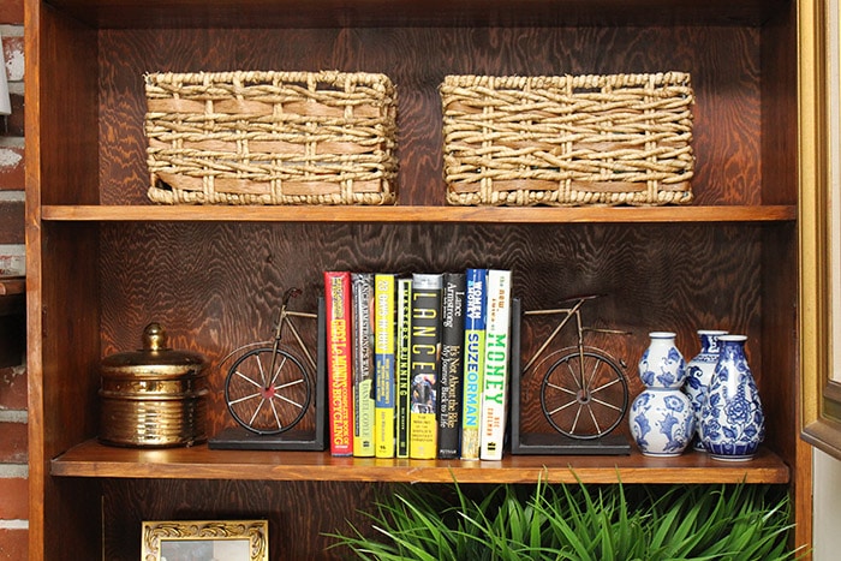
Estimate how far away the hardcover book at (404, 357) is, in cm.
157.2
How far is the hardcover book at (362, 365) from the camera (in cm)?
157.7
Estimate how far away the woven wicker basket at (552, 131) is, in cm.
150.7
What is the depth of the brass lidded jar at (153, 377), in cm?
161.4
